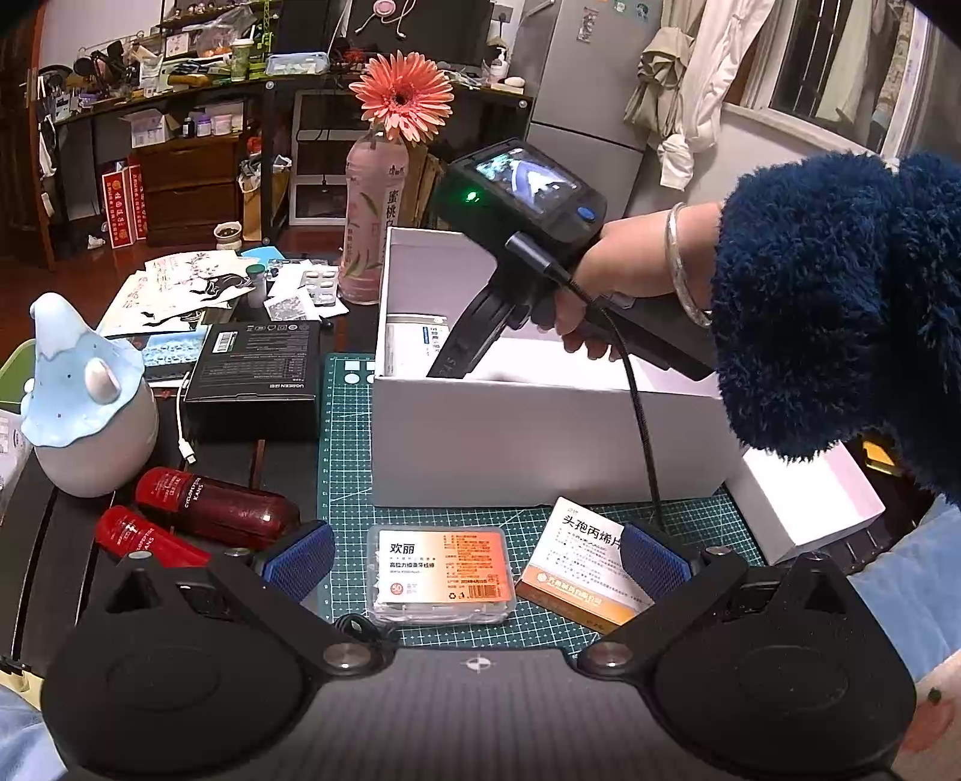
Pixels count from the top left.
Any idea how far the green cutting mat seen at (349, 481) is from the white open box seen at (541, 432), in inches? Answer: Roughly 5.4 in.
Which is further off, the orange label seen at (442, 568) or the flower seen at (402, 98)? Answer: The flower.
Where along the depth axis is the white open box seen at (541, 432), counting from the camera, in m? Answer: Roughly 0.260 m.
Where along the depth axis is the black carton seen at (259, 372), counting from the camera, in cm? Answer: Roughly 29.9 cm.
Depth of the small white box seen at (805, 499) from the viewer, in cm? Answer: Roughly 37.7 cm.
